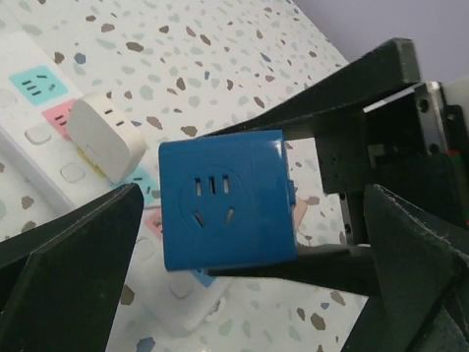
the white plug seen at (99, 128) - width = 6.6 centimetres
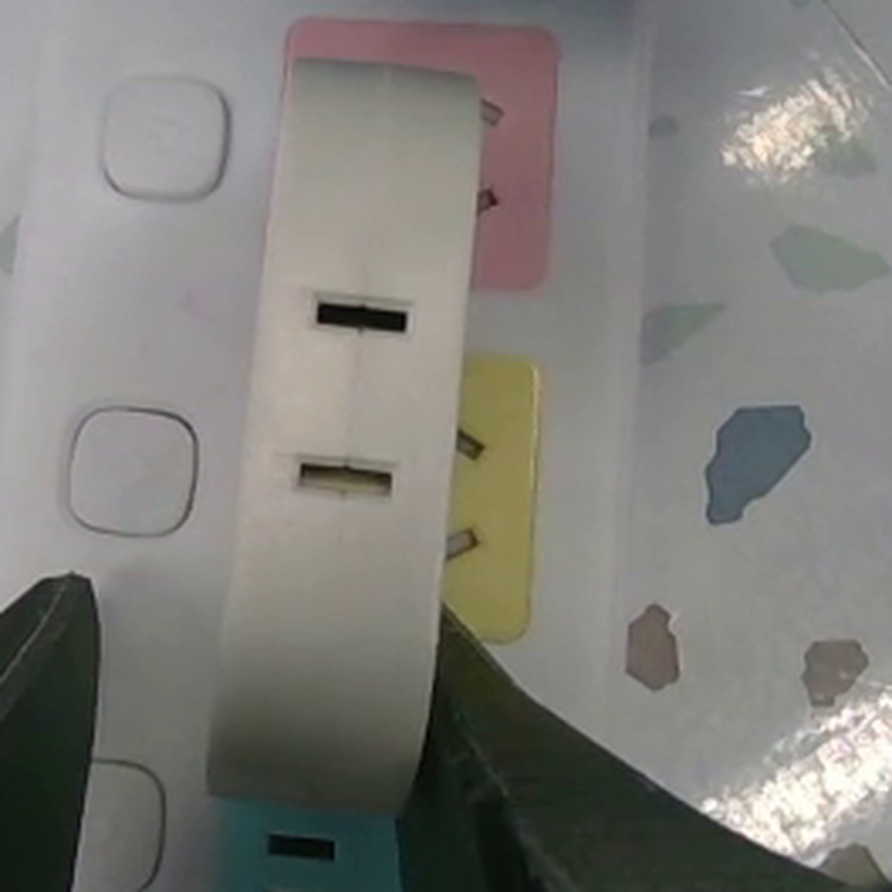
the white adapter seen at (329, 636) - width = 1.6 centimetres
